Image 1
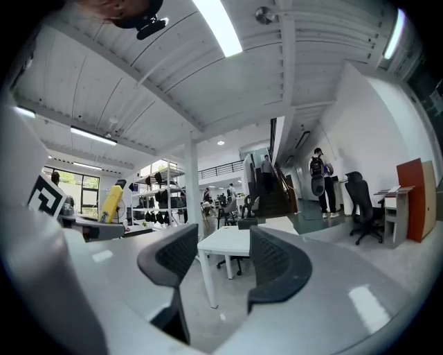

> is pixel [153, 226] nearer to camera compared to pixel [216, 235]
no
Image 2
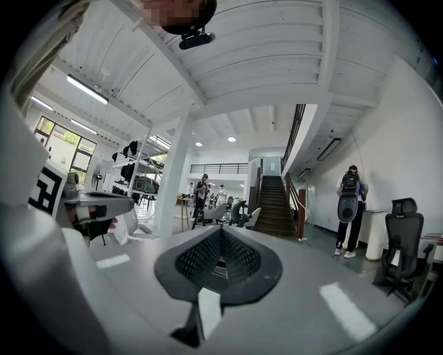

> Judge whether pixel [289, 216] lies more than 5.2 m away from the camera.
no
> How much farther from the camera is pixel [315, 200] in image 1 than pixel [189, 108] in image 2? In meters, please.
1.85 m
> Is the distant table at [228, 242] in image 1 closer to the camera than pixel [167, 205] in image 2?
yes
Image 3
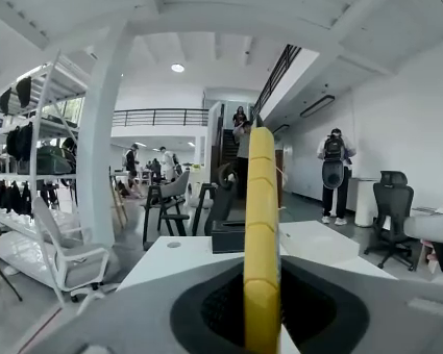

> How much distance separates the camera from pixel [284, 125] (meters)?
around 4.67 m
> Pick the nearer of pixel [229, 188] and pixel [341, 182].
pixel [229, 188]
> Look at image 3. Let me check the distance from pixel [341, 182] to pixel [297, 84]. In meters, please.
around 1.80 m
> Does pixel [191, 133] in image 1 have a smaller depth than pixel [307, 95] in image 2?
no
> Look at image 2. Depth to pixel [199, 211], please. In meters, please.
around 1.49 m
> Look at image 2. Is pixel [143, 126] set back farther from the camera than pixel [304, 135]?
yes
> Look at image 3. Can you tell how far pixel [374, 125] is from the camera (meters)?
around 1.73 m
